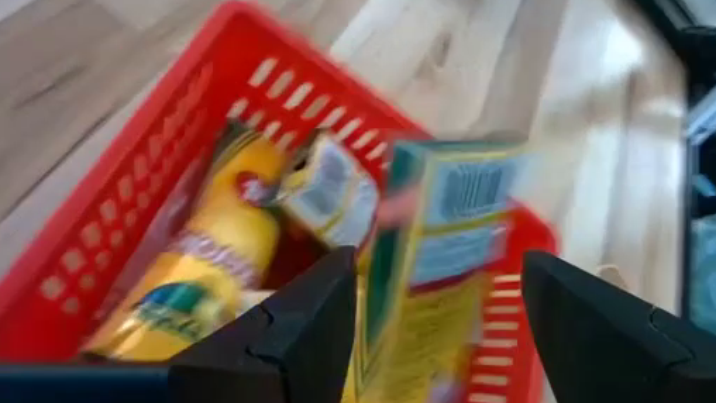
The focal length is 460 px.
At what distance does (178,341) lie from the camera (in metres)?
0.12

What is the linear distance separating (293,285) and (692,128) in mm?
493

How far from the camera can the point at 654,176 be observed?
36.5cm

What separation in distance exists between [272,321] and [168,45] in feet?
0.49

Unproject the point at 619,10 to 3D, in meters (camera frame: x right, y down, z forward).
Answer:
(0.256, -0.188, 0.421)

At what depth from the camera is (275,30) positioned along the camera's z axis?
14.4 centimetres

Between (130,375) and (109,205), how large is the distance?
0.297 ft

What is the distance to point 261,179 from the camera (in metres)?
0.15

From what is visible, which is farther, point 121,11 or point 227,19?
point 121,11

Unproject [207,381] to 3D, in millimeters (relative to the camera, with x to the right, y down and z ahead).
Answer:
(-13, 16, 42)

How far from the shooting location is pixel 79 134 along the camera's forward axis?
6.26 inches

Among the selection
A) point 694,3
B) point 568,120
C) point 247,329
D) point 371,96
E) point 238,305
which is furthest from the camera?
point 694,3

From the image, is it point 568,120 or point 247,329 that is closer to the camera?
point 247,329

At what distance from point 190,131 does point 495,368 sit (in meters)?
0.14

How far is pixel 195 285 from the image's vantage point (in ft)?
0.40

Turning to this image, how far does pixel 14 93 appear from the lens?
153mm

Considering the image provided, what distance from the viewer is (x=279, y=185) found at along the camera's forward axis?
0.491ft

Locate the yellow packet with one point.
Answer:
(427, 268)
